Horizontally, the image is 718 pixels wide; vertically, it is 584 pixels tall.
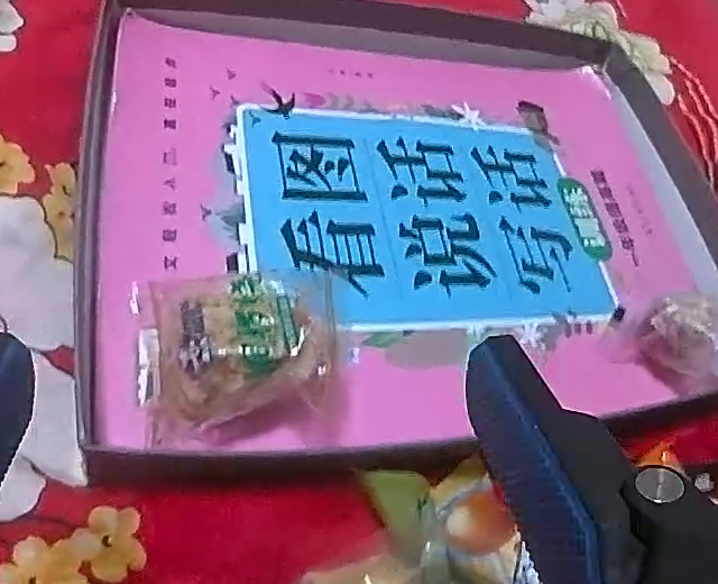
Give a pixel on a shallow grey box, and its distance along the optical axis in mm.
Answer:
(97,110), 257 mm

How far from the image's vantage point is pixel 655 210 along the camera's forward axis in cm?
35.5

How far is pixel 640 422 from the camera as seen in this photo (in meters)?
0.256

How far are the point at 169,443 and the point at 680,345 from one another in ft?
0.676

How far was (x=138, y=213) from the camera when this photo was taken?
257mm

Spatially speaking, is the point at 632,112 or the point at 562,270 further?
the point at 632,112

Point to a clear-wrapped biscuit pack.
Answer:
(237, 347)

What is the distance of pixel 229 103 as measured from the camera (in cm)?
30.4

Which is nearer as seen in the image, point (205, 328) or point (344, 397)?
point (205, 328)

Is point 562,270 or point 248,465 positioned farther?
point 562,270

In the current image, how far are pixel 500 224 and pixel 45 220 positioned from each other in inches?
7.74

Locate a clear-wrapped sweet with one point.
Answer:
(686,329)

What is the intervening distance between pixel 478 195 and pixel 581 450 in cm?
23.9

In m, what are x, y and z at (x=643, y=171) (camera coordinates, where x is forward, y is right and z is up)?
(0.368, 0.163, 0.062)

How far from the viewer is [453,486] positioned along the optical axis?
0.232m

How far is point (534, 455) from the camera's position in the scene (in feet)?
0.306

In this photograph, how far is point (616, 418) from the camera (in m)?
0.241

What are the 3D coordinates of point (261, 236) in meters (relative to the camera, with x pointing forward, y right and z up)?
(0.272, -0.038, 0.022)

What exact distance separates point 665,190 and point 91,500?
1.061ft

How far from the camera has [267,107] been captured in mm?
311
